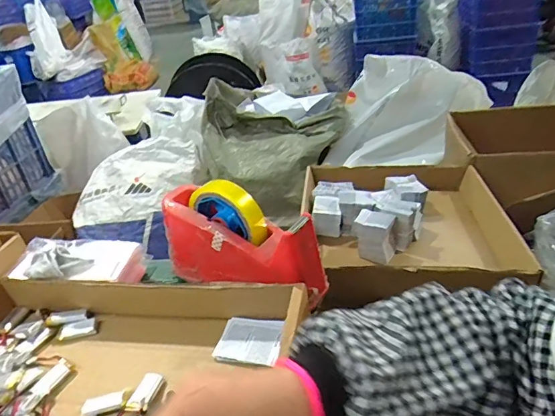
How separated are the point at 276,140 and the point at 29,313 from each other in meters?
0.983

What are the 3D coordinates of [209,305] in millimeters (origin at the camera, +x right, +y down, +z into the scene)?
(-73, 106, 476)

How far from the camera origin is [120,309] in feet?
1.627

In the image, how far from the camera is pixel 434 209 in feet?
3.016

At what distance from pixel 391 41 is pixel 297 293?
241.3 centimetres

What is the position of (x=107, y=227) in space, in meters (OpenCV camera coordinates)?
(-0.460, 0.052, 1.189)

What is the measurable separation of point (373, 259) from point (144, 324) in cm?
41.7

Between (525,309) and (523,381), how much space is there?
0.049 meters

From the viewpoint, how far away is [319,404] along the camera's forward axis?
248 mm

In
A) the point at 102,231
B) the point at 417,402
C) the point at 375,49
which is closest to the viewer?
the point at 417,402

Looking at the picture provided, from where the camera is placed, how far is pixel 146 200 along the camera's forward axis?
48.71 inches

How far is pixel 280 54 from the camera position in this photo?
8.915ft

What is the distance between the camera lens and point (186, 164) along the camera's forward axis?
1.321 meters

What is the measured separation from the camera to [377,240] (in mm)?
743

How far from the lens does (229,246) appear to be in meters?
0.480

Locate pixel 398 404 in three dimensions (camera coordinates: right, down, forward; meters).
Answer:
(0.070, 0.114, 0.253)

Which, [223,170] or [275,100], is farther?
[275,100]

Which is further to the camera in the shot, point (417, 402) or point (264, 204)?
point (264, 204)

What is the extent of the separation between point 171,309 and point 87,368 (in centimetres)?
10.0

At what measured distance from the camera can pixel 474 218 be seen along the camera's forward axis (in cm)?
86.9

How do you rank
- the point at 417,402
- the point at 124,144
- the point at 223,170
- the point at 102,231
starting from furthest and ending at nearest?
the point at 124,144 > the point at 223,170 > the point at 102,231 > the point at 417,402

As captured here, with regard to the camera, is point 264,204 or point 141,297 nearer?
point 141,297

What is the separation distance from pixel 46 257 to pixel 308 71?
7.438 feet
